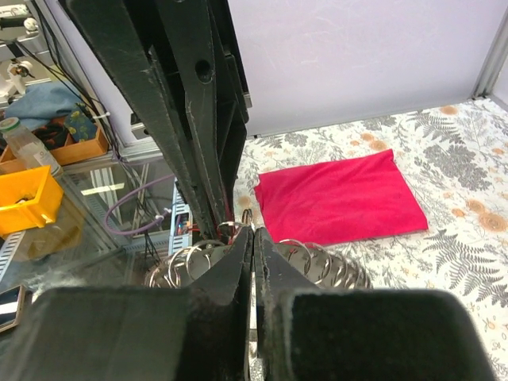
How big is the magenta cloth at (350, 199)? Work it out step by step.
Actual size ≈ 29.3 cm
Edges: (263, 216), (408, 189)
Apparent size = sqrt((408 - 263)^2 + (216 - 189)^2) = 147 px
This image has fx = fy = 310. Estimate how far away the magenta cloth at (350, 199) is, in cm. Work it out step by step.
Distance = focal length * actual size / apparent size = 310 * 29.3 / 147 = 61.8 cm
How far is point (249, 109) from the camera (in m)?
0.837
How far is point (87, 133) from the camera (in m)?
0.844
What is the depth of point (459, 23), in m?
0.731
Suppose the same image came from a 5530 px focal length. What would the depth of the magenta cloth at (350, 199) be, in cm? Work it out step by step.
Distance = focal length * actual size / apparent size = 5530 * 29.3 / 147 = 1102.2 cm
